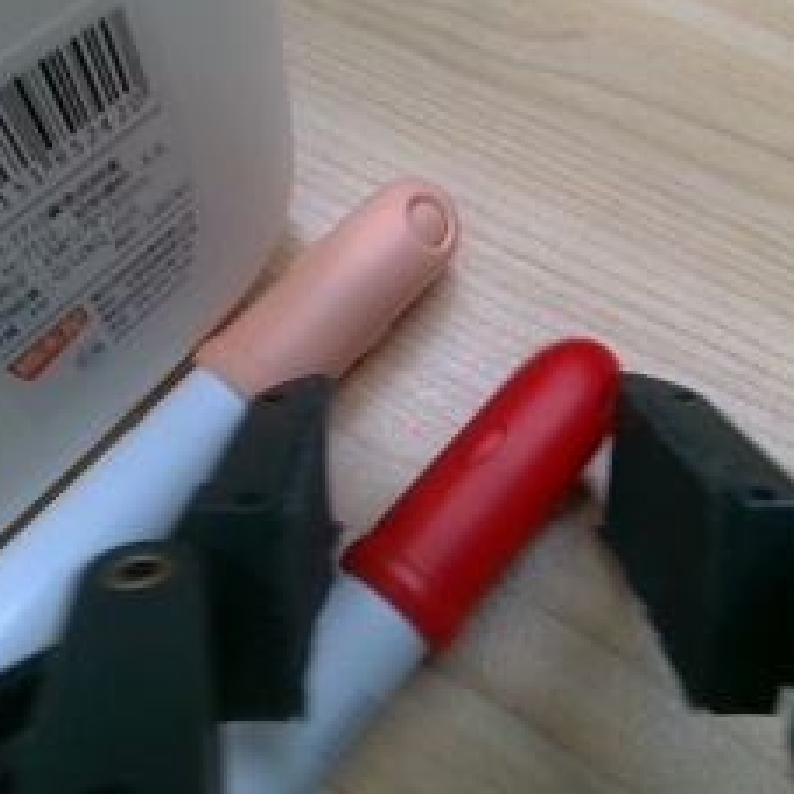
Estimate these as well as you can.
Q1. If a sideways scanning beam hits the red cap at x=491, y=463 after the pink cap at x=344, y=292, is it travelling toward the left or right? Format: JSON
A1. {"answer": "right"}

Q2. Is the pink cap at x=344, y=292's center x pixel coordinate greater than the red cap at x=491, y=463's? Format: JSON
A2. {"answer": "no"}

